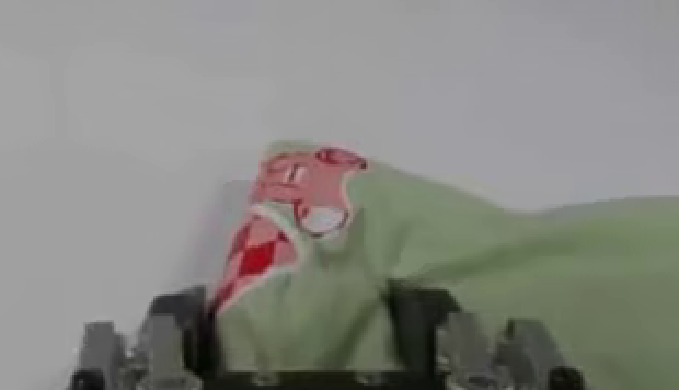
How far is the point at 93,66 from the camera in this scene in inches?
13.51

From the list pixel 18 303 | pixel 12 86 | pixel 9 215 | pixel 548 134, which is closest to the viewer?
pixel 18 303

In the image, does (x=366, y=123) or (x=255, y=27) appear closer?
(x=366, y=123)

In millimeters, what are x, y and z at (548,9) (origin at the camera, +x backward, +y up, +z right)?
(-482, 122, 136)

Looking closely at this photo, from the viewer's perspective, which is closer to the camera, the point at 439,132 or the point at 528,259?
the point at 528,259

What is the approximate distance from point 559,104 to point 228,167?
18.7 cm

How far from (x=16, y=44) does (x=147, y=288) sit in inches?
6.96

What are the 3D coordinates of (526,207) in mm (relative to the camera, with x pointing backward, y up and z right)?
(-318, -4, 78)

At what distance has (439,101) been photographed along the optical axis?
37.1 cm

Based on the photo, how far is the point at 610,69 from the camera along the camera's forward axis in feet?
1.42

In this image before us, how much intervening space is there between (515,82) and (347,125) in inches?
4.40

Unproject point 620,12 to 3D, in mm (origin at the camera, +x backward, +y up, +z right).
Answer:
(-497, 123, 187)

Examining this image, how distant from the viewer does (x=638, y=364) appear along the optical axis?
10.92 inches

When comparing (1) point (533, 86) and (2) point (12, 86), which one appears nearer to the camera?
(2) point (12, 86)

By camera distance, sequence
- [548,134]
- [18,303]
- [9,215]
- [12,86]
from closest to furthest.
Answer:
1. [18,303]
2. [9,215]
3. [12,86]
4. [548,134]

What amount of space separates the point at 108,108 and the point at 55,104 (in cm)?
2.4

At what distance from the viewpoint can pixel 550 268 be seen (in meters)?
0.28

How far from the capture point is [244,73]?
36.3 centimetres

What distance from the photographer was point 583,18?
481 mm

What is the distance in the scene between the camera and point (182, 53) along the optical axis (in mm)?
366

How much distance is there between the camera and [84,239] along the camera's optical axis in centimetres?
25.7

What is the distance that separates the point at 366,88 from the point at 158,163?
0.12 meters

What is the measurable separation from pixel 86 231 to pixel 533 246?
0.17 meters
